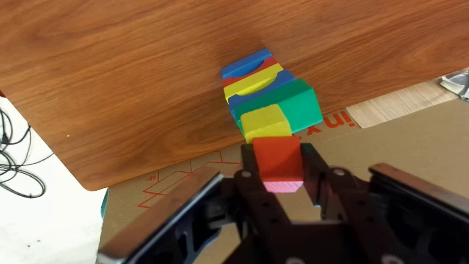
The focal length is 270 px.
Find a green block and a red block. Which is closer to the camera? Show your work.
Green block: at (302, 107), depth ≈ 20.1 cm
Red block: at (278, 159), depth ≈ 16.2 cm
Depths: 16.2 < 20.1
Closer: red block
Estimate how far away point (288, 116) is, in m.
0.20
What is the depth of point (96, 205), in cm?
139.5
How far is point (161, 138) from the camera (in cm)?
37.1
